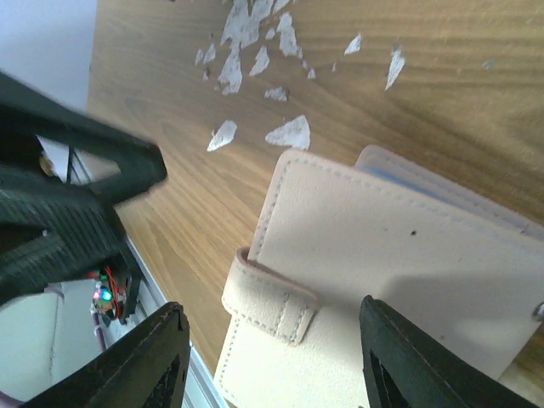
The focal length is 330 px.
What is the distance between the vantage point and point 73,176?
0.611m

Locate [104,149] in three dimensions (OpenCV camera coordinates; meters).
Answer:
(-0.054, -0.018, 0.105)

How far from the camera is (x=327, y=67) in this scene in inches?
5.98

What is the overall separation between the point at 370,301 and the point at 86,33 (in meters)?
0.636

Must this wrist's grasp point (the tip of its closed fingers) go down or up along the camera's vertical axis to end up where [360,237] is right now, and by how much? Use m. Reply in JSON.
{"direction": "up", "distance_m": 0.024}

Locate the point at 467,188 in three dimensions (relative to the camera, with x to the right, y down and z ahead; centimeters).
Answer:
(6.3, -0.6, 10.7)

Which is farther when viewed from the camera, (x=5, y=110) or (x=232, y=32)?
(x=232, y=32)

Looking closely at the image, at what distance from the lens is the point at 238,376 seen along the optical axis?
13.0 cm

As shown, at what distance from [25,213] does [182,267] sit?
0.192m

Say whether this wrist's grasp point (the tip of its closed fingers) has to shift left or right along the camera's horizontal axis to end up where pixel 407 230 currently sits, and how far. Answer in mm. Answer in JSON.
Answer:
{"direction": "right", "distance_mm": 36}

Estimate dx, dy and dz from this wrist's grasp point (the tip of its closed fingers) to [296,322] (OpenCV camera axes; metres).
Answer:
(0.007, 0.005, 0.012)

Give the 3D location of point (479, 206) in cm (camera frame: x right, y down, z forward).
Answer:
(6.3, 0.0, 10.1)

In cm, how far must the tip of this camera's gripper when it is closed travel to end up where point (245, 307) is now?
2.0

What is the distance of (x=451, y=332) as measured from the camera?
0.296 ft

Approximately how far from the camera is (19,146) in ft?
0.394

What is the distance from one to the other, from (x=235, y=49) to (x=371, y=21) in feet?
0.336

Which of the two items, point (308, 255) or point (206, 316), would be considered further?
point (206, 316)

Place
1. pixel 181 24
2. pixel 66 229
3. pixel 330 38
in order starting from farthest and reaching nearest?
pixel 181 24, pixel 330 38, pixel 66 229

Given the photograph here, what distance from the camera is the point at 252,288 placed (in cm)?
11.0

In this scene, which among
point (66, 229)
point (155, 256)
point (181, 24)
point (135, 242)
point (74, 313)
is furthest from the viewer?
point (74, 313)

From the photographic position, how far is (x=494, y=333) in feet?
0.283

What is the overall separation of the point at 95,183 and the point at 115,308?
29.6 centimetres

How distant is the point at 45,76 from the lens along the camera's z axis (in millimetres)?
537

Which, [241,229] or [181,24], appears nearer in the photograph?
[241,229]

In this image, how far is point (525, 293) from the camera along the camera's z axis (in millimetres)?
82

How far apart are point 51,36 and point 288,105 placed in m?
0.543

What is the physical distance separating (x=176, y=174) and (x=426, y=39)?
20.9 centimetres
